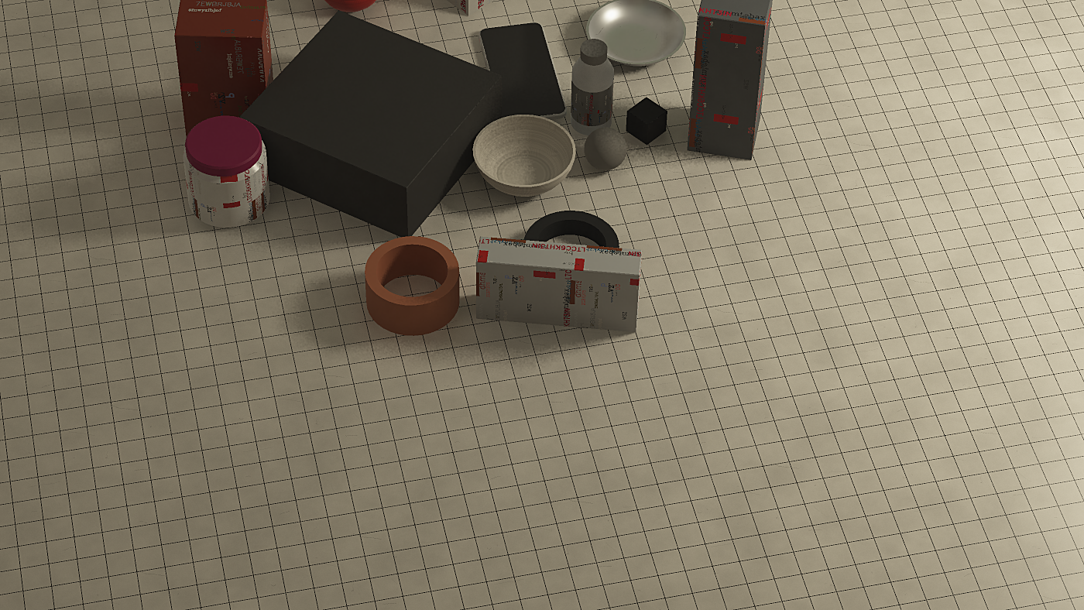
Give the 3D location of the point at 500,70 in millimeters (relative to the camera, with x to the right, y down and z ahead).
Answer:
(-48, -272, 3116)

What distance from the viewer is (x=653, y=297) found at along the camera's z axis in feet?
9.490

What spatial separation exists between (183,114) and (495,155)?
0.353 meters

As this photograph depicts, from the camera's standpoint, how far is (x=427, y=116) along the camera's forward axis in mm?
2957

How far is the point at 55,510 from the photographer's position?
105.84 inches

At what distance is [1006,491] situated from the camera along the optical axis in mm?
2723

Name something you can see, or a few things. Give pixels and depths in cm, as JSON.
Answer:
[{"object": "block", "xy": [646, 121], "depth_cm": 302.8}]

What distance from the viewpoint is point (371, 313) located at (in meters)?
2.864

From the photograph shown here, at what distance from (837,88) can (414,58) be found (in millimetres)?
495

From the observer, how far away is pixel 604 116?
9.978 ft

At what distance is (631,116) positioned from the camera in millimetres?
3039

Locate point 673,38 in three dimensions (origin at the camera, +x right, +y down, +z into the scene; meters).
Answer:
(0.154, -0.313, 3.154)

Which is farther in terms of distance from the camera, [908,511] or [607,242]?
[607,242]

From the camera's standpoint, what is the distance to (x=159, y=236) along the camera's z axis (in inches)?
115.84

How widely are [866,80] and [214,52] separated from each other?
2.483 feet

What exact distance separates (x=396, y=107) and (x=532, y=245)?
262 mm

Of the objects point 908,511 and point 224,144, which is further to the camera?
point 224,144

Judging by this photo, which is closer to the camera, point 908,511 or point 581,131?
point 908,511
